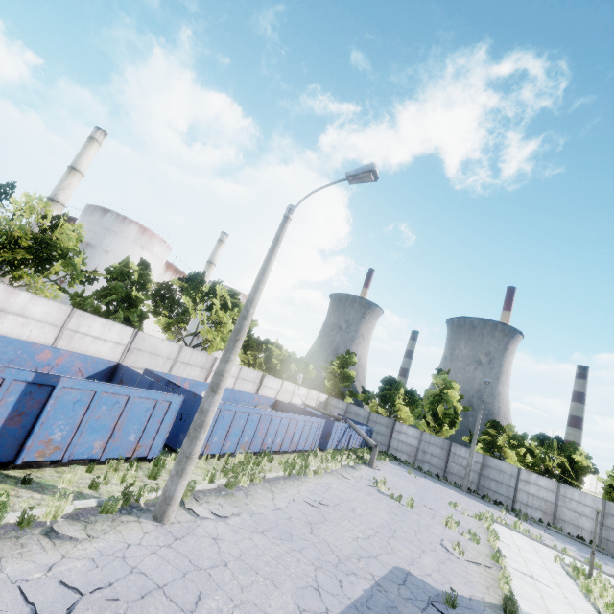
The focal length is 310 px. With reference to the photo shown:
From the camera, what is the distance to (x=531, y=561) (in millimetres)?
14727

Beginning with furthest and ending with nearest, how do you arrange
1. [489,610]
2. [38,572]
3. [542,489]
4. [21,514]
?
[542,489], [489,610], [21,514], [38,572]

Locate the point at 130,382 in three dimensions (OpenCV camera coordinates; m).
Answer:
(-6.96, 2.98, 12.14)

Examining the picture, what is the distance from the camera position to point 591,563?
15195 millimetres

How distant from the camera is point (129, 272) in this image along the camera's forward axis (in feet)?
68.3

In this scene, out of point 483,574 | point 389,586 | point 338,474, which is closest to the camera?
point 389,586

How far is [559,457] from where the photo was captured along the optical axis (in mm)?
30141

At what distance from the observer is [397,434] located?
110 ft

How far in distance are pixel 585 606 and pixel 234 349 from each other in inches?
651

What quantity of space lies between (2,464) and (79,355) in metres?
5.23

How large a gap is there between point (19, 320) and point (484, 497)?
36317 millimetres

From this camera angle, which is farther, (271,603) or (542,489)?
(542,489)

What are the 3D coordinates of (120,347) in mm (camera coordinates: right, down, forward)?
(-9483, 2072, 15602)

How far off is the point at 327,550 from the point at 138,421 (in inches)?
266

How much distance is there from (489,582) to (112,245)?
164ft

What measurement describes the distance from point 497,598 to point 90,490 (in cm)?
1246

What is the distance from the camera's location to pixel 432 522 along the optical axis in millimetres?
15180

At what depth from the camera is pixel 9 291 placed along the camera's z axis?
1167 cm

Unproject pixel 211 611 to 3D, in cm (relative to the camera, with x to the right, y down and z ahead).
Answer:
(-165, 527, 531)

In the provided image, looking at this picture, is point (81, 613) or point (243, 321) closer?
point (81, 613)

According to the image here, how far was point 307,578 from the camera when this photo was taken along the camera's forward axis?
721cm

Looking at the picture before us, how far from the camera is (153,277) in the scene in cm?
4884
